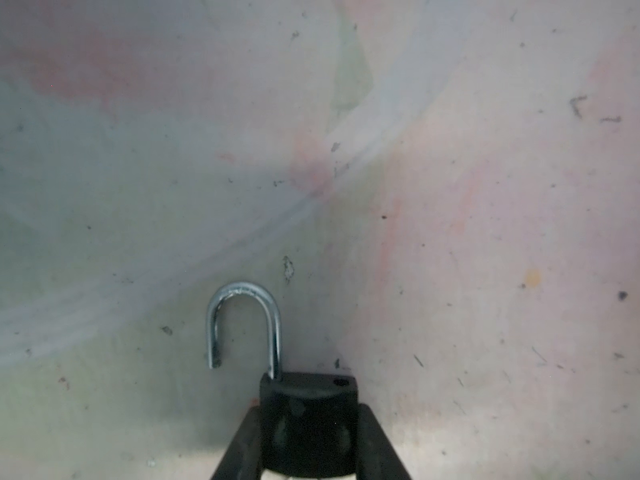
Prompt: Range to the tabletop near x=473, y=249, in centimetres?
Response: About 9.5 centimetres.

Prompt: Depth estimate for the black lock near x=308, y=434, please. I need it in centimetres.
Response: About 7.7 centimetres.

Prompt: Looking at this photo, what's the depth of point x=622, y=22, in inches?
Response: About 3.8 inches.

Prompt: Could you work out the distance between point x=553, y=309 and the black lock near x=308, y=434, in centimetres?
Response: About 9.3 centimetres.

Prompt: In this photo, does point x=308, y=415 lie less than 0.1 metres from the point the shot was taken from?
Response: Yes.

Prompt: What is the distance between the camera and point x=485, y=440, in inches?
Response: About 3.8 inches.

